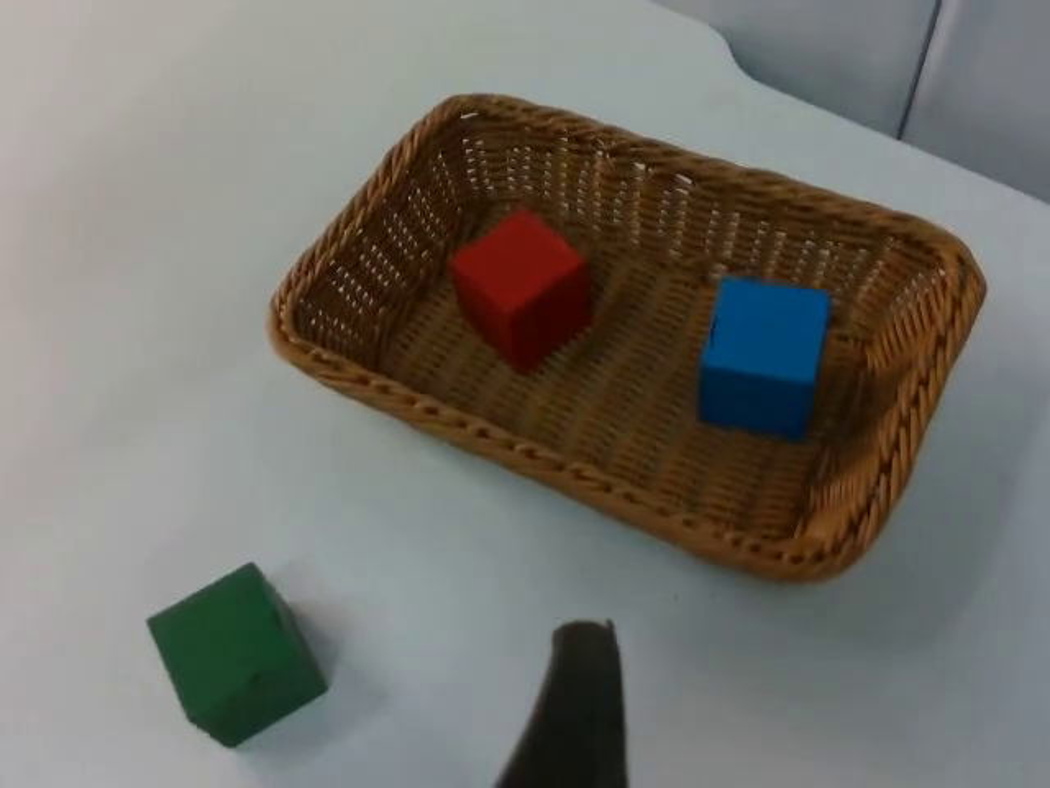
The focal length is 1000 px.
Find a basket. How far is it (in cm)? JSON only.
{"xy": [542, 452], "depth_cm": 42.2}
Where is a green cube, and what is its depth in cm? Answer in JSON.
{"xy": [235, 655], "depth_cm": 40.5}
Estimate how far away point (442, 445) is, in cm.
50.3
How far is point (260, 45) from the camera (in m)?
0.682
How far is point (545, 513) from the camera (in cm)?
47.8
